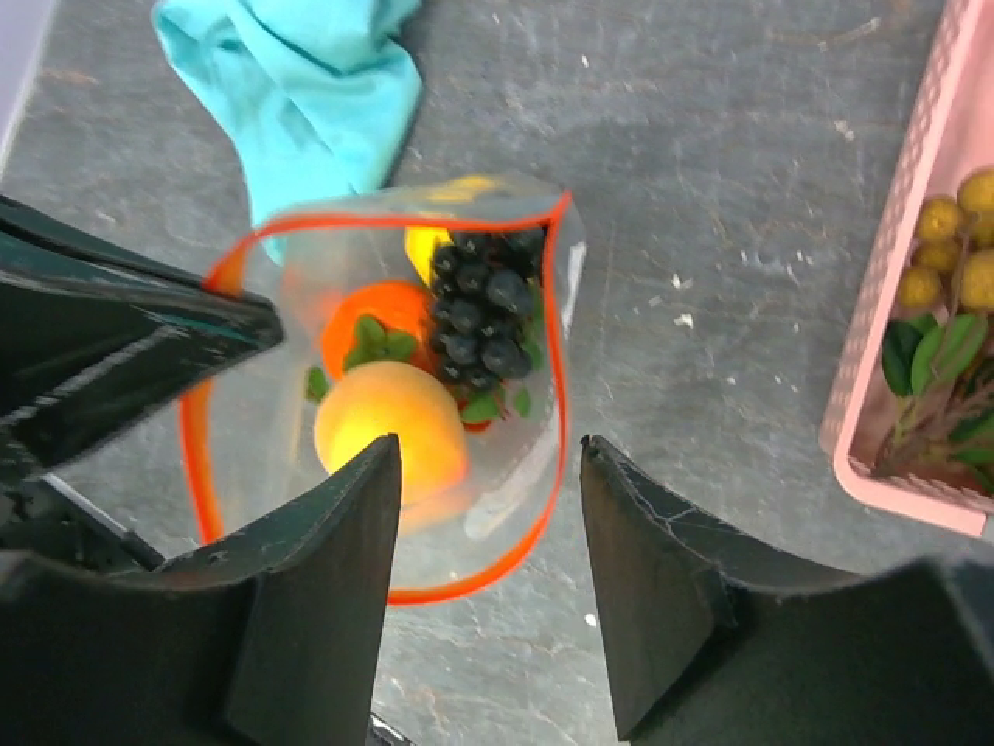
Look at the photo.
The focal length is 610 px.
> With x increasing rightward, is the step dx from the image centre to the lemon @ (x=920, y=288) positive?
yes
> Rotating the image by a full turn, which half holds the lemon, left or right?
right
